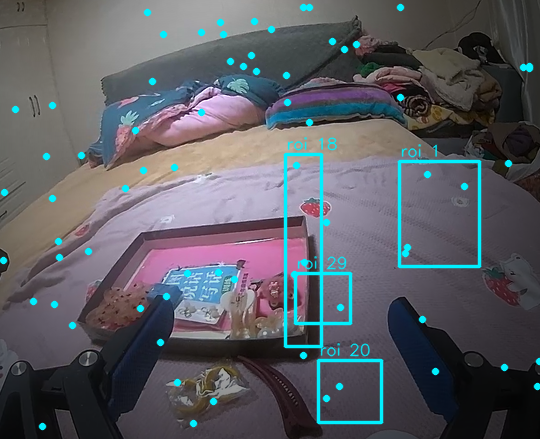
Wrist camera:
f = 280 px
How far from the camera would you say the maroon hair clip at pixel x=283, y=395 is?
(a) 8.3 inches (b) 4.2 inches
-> a
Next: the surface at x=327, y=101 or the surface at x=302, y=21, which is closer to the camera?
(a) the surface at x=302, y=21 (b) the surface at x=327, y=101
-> b
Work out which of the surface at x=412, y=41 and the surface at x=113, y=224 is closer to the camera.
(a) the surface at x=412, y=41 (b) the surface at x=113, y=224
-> b
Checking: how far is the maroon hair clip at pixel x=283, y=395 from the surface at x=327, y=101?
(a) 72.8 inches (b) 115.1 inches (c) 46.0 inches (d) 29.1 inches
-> c
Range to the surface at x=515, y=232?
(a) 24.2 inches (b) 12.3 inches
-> b
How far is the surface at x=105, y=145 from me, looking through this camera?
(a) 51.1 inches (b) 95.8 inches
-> a
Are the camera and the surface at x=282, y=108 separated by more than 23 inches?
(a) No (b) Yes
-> b
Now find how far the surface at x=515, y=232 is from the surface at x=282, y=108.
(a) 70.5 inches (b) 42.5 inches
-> b
